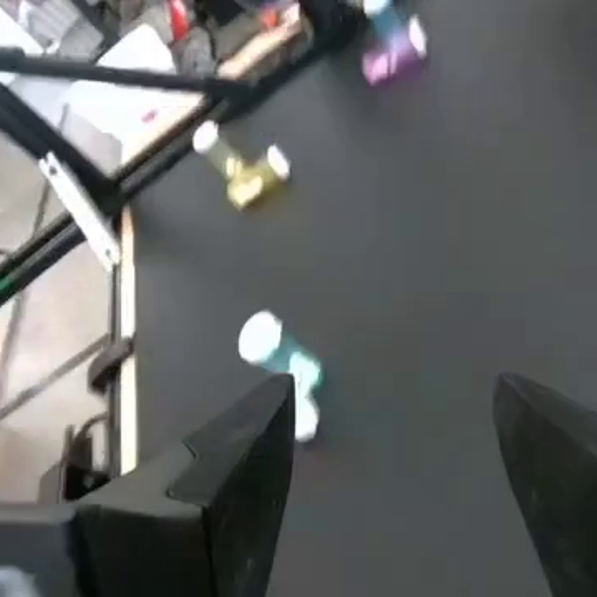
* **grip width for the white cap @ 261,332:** 3.3 centimetres
